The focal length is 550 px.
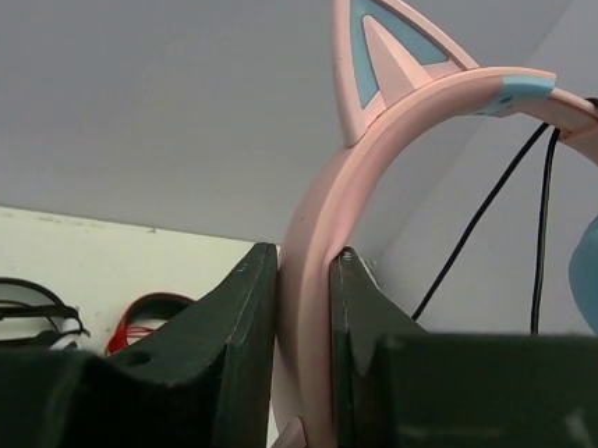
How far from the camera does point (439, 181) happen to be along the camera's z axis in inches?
40.13

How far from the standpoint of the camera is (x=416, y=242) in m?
1.048

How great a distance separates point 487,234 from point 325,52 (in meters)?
0.421

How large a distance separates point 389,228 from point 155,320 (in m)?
0.514

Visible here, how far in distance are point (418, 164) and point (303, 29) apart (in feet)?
1.175

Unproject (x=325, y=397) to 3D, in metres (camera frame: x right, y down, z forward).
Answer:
(0.006, 0.038, 0.122)

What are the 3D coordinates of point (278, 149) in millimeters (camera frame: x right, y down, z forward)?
(-32, -118, 858)

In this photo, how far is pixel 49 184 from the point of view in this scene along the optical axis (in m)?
0.766

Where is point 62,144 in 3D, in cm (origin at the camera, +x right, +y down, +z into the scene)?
(-31.5, -10.7, 73.2)

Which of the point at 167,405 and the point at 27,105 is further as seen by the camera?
the point at 27,105

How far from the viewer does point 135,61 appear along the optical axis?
686mm

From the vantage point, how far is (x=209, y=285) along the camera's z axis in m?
0.844

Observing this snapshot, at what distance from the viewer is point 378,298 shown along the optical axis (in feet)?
0.333

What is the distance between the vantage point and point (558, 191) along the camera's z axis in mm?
827

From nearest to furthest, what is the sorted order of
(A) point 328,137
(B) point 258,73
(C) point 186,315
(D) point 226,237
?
1. (C) point 186,315
2. (B) point 258,73
3. (A) point 328,137
4. (D) point 226,237

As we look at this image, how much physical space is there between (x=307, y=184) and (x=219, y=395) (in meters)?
0.868

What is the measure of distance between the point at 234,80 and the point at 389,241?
1.623 feet

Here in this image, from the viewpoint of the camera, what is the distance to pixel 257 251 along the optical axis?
13.7 centimetres

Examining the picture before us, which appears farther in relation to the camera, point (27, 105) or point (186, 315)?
point (27, 105)

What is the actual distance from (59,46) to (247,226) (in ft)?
1.379

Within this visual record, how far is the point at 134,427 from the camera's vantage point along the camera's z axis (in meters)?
0.047

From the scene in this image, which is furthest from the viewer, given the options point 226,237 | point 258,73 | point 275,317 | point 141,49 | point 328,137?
point 226,237

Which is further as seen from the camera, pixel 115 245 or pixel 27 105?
pixel 115 245
